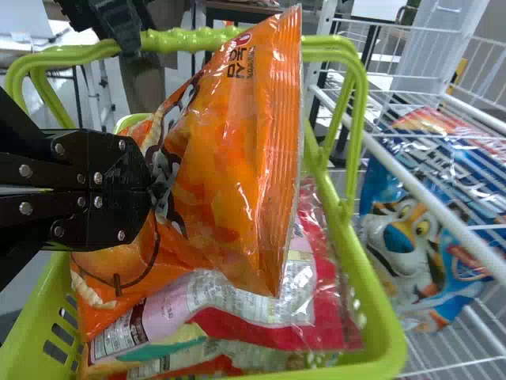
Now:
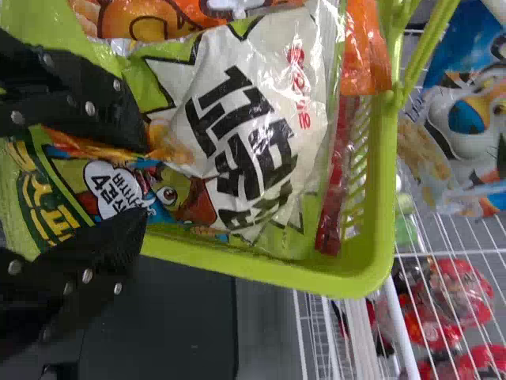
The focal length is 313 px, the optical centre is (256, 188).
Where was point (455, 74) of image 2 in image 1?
[380, 204]
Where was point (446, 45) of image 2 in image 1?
[368, 181]
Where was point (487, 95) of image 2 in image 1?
[407, 220]
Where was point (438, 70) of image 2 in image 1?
[367, 200]
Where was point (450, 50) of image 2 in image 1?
[372, 185]
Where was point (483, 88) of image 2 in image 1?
[403, 214]
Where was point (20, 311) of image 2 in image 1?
on the gripper
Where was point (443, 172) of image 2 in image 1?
[391, 289]
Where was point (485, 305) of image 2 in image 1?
out of view
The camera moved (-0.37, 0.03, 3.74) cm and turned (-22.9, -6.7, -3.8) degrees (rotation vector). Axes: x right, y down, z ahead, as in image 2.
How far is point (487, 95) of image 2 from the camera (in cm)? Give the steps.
Match in image 1: (407, 220)
Lens distortion: small
Corrected for the turn = (407, 220) rotated by (22.9, 6.7, 3.8) degrees = (463, 102)
Disparity in x = 463 - 487 = -24 px
Pixels from centre = 463 - 256 = 207 px
Depth = (focal length · move right - pixels from centre · move ahead) / disparity = (313 · (-0.37) - 207 · 3.74) / (-24) = (-115.81 - 774.18) / (-24) = -889.99 / (-24) = 37.1 cm
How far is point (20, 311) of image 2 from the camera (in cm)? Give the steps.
Match in image 1: it moves with the camera, so can't triangulate
Depth ≈ 10.6 cm
